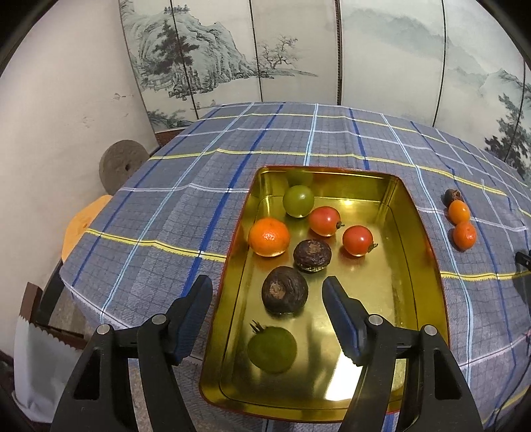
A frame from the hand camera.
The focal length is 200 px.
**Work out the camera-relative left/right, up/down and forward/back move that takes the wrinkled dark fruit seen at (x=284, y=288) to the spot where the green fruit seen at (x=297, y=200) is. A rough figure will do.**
20mm to the right / 77mm up / 62mm forward

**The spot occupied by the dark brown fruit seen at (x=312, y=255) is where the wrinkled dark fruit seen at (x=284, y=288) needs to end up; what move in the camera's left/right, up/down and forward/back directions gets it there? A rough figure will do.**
27mm to the right / 23mm up / 22mm forward

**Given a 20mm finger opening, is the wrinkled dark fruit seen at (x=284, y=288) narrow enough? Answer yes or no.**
No

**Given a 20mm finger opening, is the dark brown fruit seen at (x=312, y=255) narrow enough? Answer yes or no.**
No

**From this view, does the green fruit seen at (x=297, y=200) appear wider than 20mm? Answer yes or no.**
Yes

